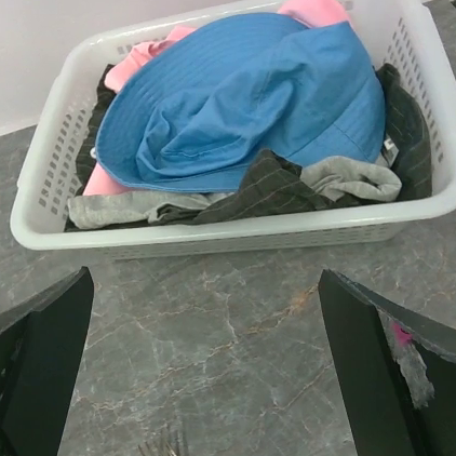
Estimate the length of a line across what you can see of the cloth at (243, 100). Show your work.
Actual size ≈ 24.2 cm
Opposite edges: (98, 131), (374, 73)
Size in pixels = √((374 - 98)² + (131 - 73)²) = 282 px
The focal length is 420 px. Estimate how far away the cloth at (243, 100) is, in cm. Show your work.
Distance = focal length × actual size / size in pixels = 420 × 24.2 / 282 = 36.0 cm
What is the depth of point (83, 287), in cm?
14.0
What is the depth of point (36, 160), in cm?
37.7
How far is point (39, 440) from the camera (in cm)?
10.3
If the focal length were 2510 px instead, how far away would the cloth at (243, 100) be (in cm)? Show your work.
Distance = focal length × actual size / size in pixels = 2510 × 24.2 / 282 = 215.4 cm
